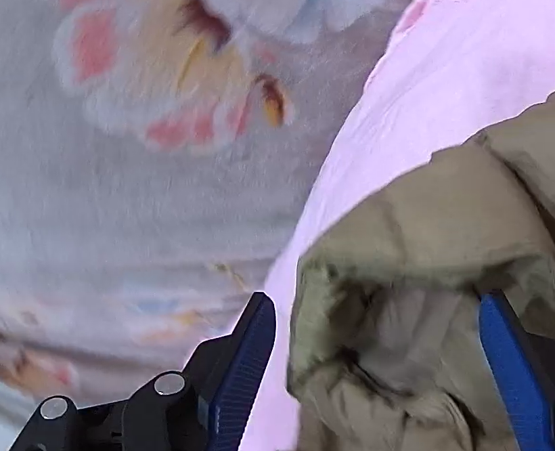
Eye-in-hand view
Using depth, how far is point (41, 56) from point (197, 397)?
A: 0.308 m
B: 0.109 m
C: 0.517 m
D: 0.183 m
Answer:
A
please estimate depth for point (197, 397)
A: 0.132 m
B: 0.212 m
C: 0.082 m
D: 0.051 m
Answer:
C
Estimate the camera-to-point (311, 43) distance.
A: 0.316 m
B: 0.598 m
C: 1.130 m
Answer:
A
